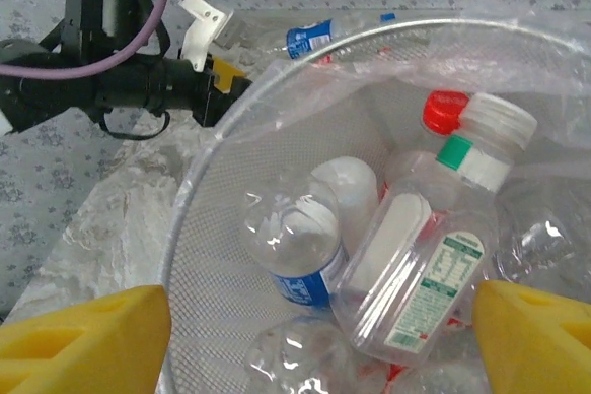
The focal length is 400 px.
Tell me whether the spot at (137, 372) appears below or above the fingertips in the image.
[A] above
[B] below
B
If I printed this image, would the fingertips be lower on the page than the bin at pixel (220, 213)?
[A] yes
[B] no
A
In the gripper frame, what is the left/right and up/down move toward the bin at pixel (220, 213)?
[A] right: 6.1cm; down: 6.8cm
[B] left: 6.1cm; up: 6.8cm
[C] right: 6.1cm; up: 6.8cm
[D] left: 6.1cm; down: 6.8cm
D
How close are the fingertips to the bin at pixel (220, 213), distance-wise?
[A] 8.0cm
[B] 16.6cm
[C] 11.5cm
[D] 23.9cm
B
